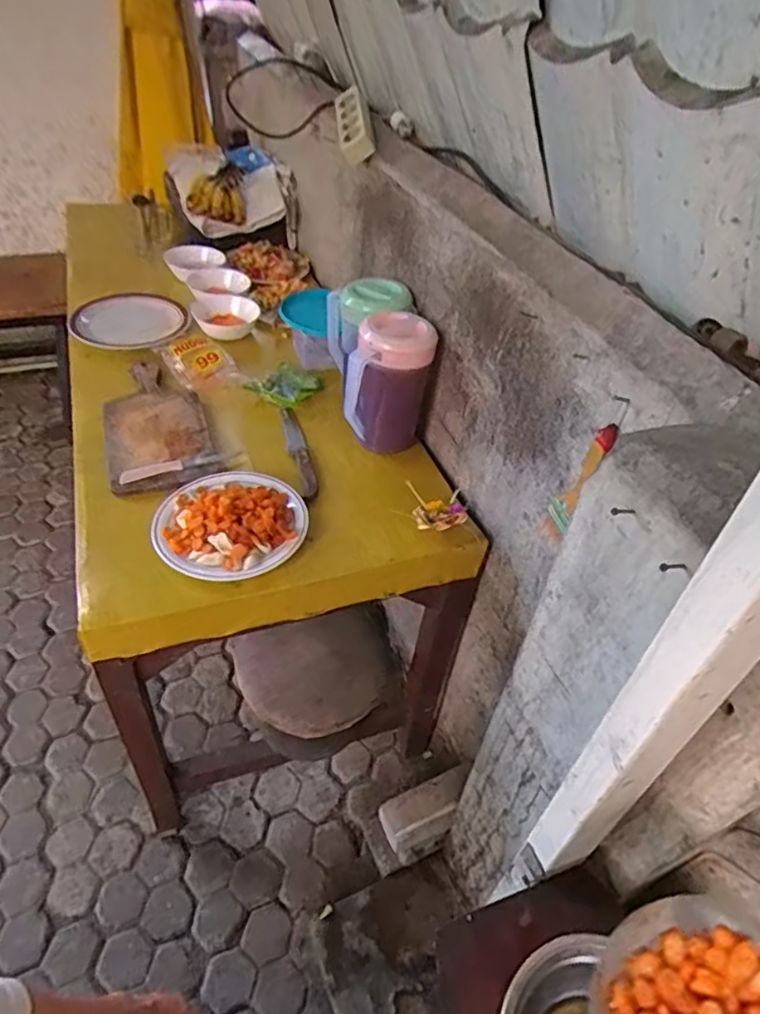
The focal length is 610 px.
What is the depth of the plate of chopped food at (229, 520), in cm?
91.0
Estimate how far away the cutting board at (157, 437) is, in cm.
107.2
